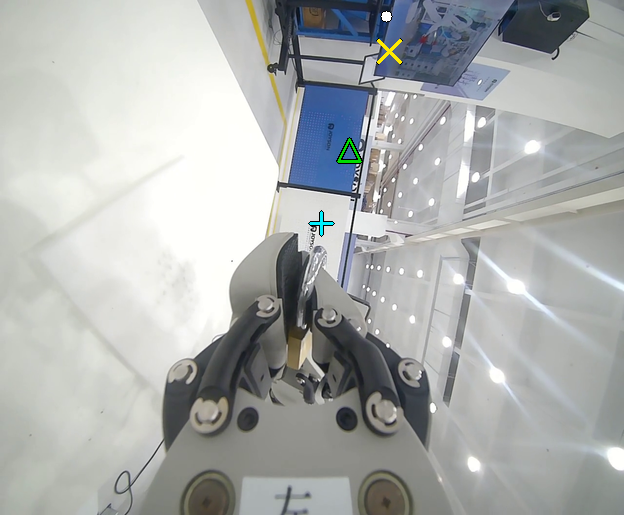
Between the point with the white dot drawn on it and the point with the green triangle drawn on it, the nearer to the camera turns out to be the point with the white dot drawn on it.
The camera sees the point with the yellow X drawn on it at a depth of 189 cm.
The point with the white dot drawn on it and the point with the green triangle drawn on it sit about 139 cm from each other.
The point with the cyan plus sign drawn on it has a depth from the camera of 307 cm.
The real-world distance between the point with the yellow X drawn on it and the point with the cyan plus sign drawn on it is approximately 184 cm.
